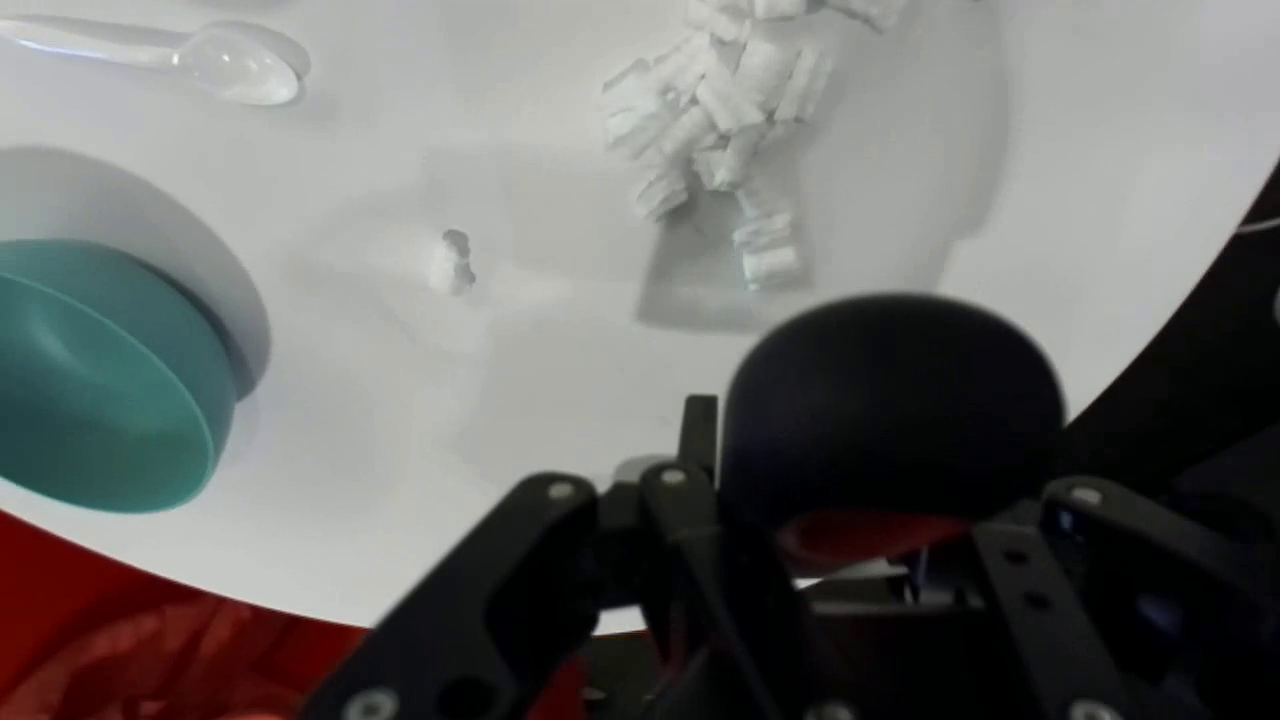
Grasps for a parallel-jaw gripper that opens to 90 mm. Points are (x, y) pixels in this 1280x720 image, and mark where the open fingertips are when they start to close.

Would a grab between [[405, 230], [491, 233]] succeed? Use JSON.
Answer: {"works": false, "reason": "slips"}

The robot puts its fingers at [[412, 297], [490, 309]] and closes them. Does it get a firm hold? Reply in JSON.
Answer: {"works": false, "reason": "misses"}

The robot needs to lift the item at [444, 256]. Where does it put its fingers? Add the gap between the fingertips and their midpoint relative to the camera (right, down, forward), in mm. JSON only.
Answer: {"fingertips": [[414, 261], [486, 271]], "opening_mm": 38, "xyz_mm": [-103, -51, 387]}

